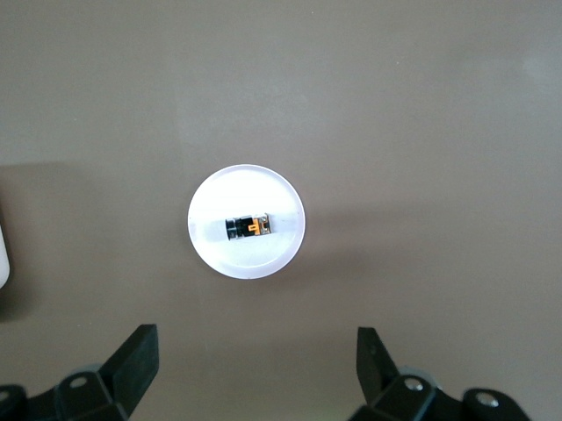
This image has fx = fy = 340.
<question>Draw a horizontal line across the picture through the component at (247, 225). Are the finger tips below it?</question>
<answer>Yes.</answer>
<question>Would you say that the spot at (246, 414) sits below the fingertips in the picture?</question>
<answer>Yes.</answer>
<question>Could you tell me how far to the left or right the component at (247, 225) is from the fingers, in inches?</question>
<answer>1.6 in left.</answer>
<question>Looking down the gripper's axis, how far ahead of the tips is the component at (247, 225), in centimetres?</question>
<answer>36.6 cm.</answer>
